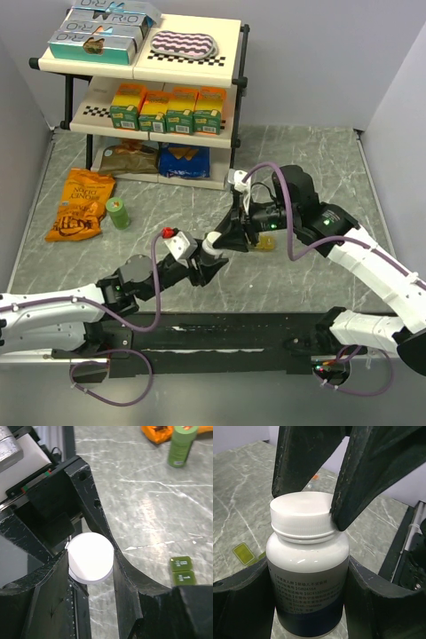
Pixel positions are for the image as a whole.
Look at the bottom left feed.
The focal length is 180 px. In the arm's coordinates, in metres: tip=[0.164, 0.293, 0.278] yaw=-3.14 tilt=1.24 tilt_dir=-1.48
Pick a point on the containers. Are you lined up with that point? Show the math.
Containers: at (182, 571)
Spot straight below the gripper: (91, 552)
Error right in the picture: about 0.121 m
Error up in the picture: about 0.013 m, after correcting for the viewing angle (in raw pixels, the point is below the landing spot)
Picture right, in the arm's axes = (cos(yaw), sin(yaw)) = (cos(-3.14), sin(-3.14)) = (-1.000, -0.002)
Picture up, in the arm's axes = (-sin(yaw), cos(yaw)) = (0.002, -1.000)
Move = error right * picture right + error up * picture up = 0.121 * (-1.000, -0.002) + 0.013 * (0.002, -1.000) = (-0.121, -0.013) m
New position = tip + move = (0.164, 0.293) + (-0.121, -0.013) = (0.043, 0.280) m
Distance to move = sqrt((-0.121)^2 + (-0.013)^2) = 0.122 m
Lined up (within 0.02 m)? 0.122 >= 0.02, so no
